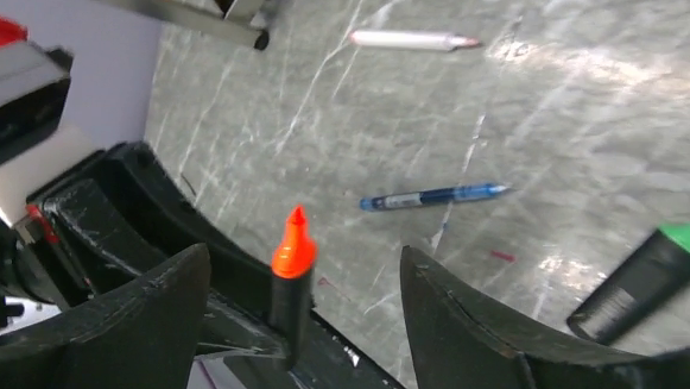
Operator: Relative to the gripper, how far over to the left or right is the green-tip marker? Tell me briefly.
Robot: Just about 17.3 cm right.
Operator: What's the approach distance from the fingertips to the green-tip marker? Tell me briefly.
Robot: 4.0 cm forward.
Operator: How much approach distance remains between the fingertips and the orange cap at pixel (295,255)? Tell me briefly.
Robot: Around 2.6 cm forward.
